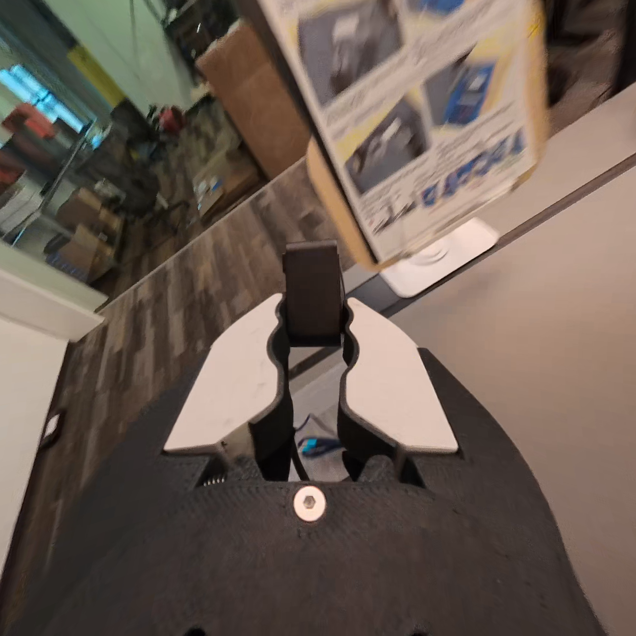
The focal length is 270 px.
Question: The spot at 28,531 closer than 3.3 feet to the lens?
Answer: no

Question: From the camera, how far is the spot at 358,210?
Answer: ~1.3 feet

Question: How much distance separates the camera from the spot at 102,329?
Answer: ~8.7 feet

